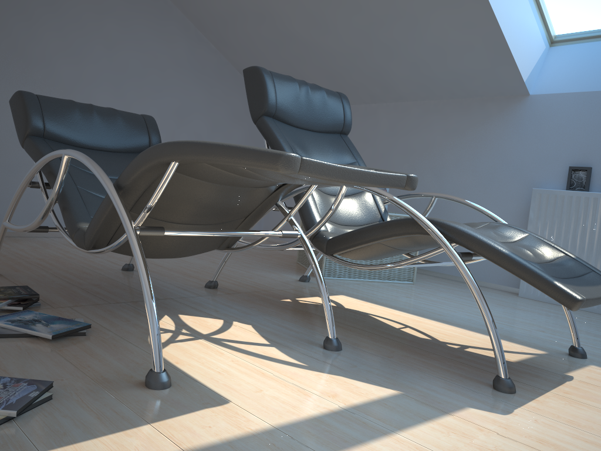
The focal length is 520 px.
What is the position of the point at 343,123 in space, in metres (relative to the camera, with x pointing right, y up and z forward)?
(0.26, 0.63, 3.19)

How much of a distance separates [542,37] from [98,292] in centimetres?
360

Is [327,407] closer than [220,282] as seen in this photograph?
Yes

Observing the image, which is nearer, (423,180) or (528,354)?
(528,354)

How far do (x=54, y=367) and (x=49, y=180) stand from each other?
3.34 ft

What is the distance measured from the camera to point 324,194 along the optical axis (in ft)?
8.99

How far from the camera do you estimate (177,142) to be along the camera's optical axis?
1545mm

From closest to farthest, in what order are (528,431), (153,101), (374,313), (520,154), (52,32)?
1. (528,431)
2. (374,313)
3. (520,154)
4. (52,32)
5. (153,101)

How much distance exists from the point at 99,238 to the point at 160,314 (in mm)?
503

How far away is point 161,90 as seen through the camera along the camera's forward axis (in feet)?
16.2

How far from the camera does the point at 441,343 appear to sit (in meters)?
2.29

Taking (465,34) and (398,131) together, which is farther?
(398,131)

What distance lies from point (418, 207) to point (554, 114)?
1305mm

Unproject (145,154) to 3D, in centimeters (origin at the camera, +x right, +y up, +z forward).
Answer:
(-49, 23, 165)

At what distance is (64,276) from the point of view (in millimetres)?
2864

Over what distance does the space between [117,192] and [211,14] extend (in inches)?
141

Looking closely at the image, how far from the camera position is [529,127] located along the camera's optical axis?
392 centimetres

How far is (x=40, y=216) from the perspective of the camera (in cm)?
218

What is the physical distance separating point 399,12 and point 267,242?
9.46 feet

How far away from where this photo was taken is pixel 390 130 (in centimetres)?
482

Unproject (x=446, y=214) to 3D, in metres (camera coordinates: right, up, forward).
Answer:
(1.23, 0.10, 4.38)

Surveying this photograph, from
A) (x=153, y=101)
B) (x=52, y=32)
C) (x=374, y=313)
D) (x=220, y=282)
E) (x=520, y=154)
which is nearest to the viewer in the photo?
(x=374, y=313)

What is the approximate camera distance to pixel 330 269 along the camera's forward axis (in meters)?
3.72
